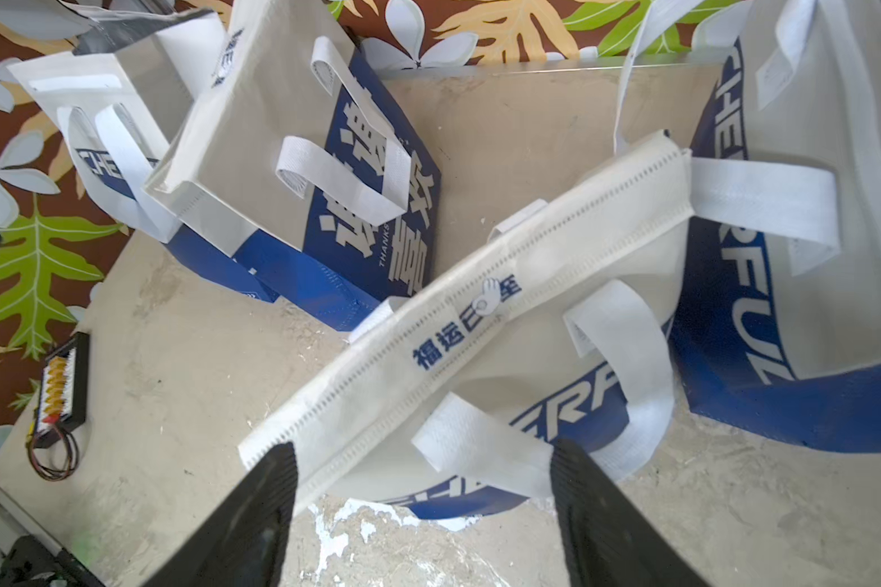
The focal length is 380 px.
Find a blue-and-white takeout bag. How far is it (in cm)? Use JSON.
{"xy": [297, 172], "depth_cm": 24.6}
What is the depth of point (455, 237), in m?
0.455
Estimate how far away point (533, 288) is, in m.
0.155
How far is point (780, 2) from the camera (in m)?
0.183
